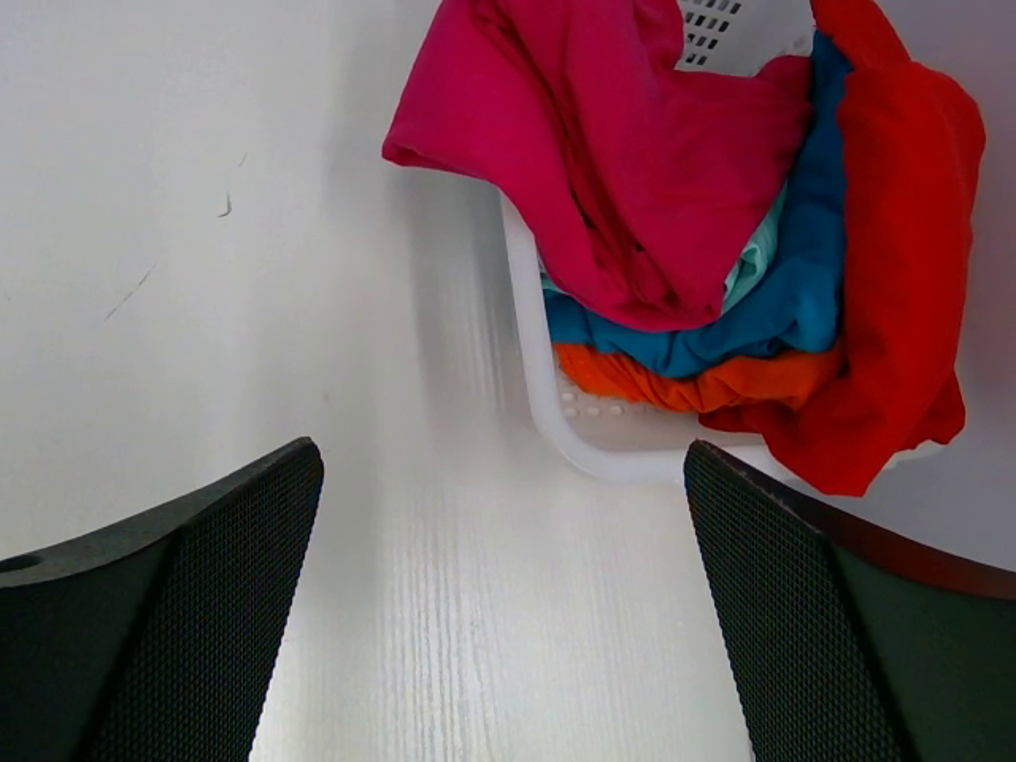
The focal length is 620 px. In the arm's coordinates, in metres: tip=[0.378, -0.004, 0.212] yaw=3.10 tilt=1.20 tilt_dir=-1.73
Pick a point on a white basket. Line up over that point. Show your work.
White basket: at (605, 453)
Where the gripper would land: (393, 521)
Offset right in the image ≈ 0.073 m
Offset up in the image ≈ 0.022 m
Image right, in the arm's axes = (cos(yaw), sin(yaw)) = (cos(3.10), sin(3.10)) = (-0.999, 0.042)
Image up, in the arm's axes = (-sin(yaw), cos(yaw)) = (-0.042, -0.999)
Move = offset right · image right + offset up · image up = 0.073 · (-0.999, 0.042) + 0.022 · (-0.042, -0.999) = (-0.074, -0.019) m
Goal = tip + move = (0.378, -0.004) + (-0.074, -0.019) = (0.304, -0.023) m
Distance to move = √((-0.074)² + (-0.019)²) = 0.076 m
Lined up before the move (within 0.02 m)? 0.076 ≥ 0.02, so no
